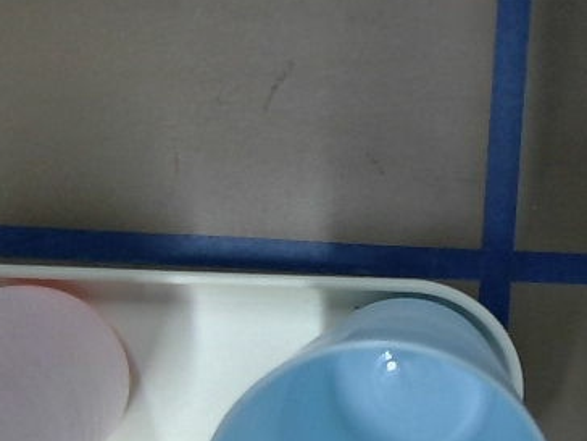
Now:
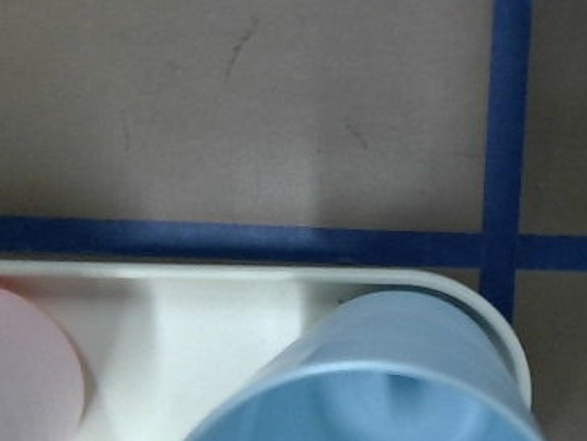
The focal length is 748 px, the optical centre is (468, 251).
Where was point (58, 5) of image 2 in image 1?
[123, 49]
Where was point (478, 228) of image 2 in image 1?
[478, 245]
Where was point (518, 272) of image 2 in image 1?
[513, 284]
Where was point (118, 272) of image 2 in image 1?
[164, 278]
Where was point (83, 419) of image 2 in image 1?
[126, 410]
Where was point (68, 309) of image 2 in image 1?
[119, 311]
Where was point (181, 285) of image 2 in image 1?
[218, 291]
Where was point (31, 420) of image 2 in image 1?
[90, 403]
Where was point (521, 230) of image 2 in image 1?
[516, 247]
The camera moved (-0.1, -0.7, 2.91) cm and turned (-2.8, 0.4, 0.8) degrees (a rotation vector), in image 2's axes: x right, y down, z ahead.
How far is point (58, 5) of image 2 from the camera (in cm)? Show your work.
Same point in image 1: (123, 49)
Lens distortion: small
With the camera's turn undone = (123, 49) rotated by (2.8, -0.4, -0.8) degrees = (108, 13)
Parallax in x = 108 - 58 = 50 px
Pixels from centre = 108 - 468 = -360 px
Depth = (focal length * move right - pixels from centre * move ahead) / parallax = (748 * (-0.1) - (-360) * 2.91) / 50 = (-74.8 - (-1047.6)) / 50 = 972.8 / 50 = 19.5 cm
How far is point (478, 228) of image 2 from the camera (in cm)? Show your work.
Same point in image 1: (478, 245)
Lens distortion: small
With the camera's turn undone = (478, 245) rotated by (2.8, -0.4, -0.8) degrees = (472, 208)
Parallax in y = 208 - 228 = -20 px
Pixels from centre = 208 - 251 = -43 px
Depth = (focal length * move down - pixels from centre * move ahead) / parallax = (748 * (-0.7) - (-43) * 2.91) / (-20) = (-523.6 - (-125.13)) / (-20) = -398.47 / (-20) = 19.9 cm
